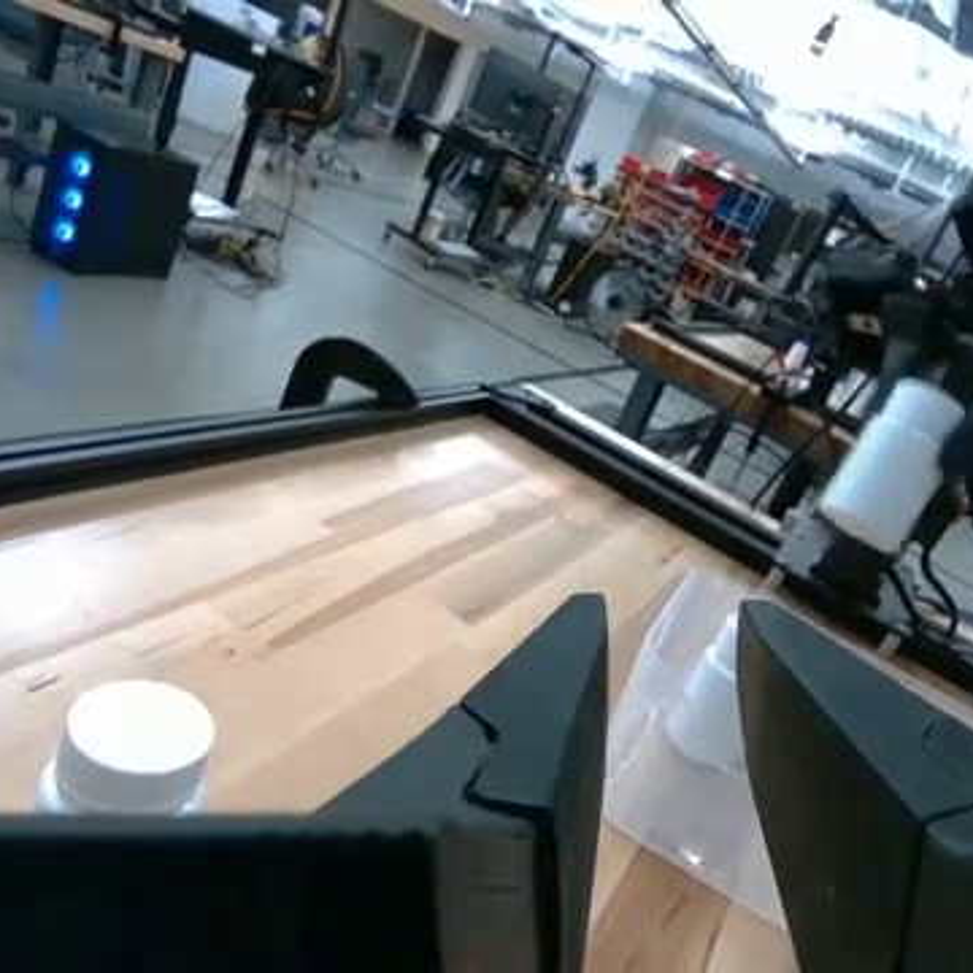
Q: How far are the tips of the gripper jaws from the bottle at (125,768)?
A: 18.0 centimeters
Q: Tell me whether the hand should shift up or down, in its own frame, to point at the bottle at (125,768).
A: down
